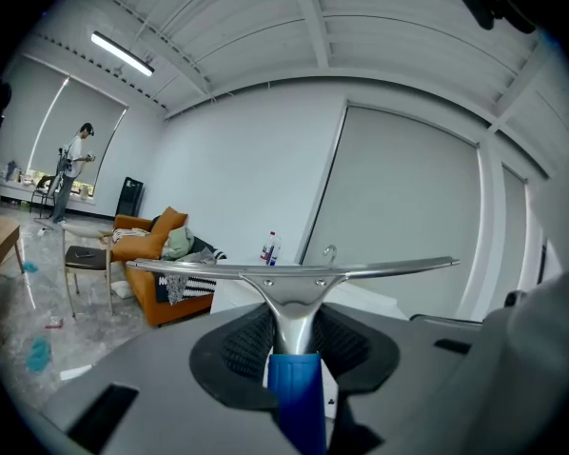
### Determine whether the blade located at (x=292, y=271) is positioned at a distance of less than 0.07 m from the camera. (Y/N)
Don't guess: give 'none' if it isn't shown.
N

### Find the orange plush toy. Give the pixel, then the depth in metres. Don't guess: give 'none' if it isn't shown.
none

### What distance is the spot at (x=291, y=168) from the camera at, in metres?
1.17 m

